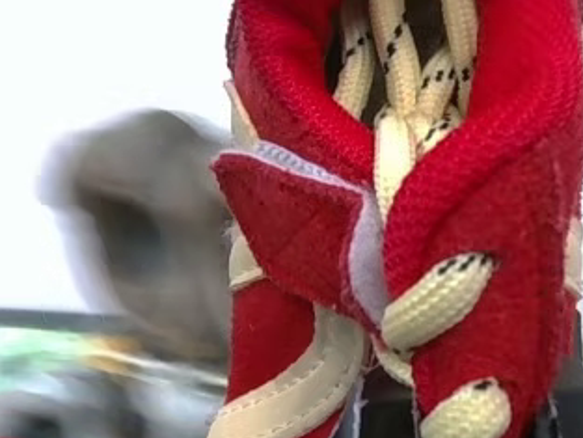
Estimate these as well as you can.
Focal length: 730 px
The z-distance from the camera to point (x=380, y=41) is 0.092 metres.
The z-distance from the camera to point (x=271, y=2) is 0.094 metres.
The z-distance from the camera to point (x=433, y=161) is 0.074 metres.
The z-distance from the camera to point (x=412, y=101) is 0.087 metres.
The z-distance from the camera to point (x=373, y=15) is 0.093 metres.
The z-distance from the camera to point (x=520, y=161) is 0.067 metres.
